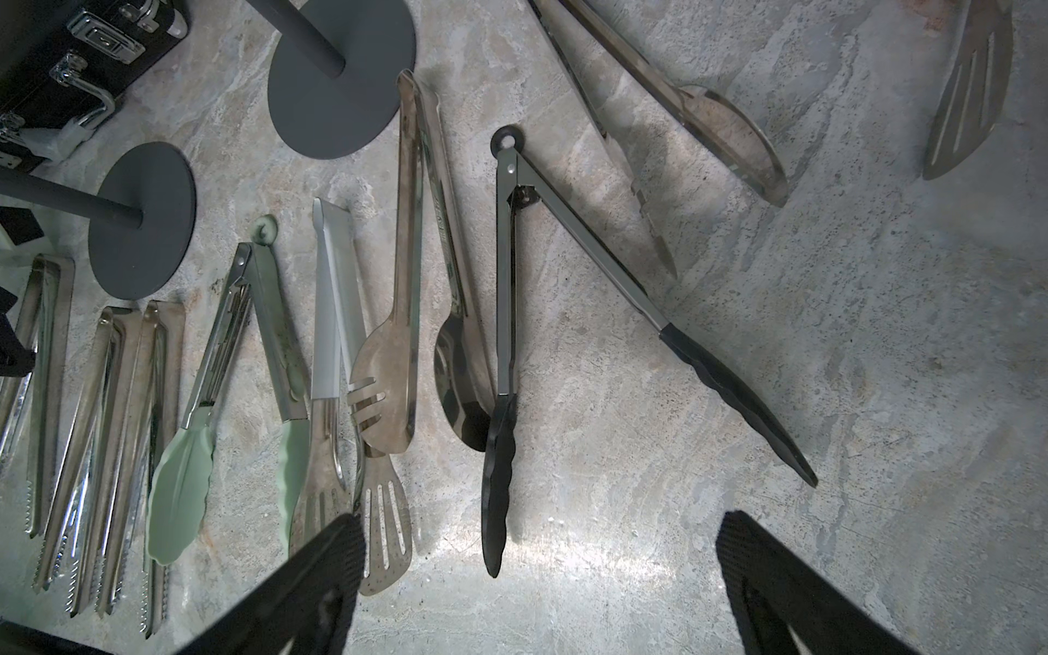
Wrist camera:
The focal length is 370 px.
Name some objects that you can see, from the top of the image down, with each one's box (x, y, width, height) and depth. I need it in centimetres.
gray round base stand: [268, 0, 147, 159], 29.6 cm
metal serving tongs: [560, 0, 229, 207], 21.5 cm
metal serving tongs: [349, 70, 143, 384], 23.5 cm
metal serving tongs: [481, 126, 336, 451], 23.5 cm
gray round base stand: [88, 142, 108, 158], 33.8 cm
metal serving tongs: [291, 199, 122, 397], 24.7 cm
metal serving tongs: [146, 223, 163, 342], 28.3 cm
metal serving tongs: [96, 301, 88, 337], 30.9 cm

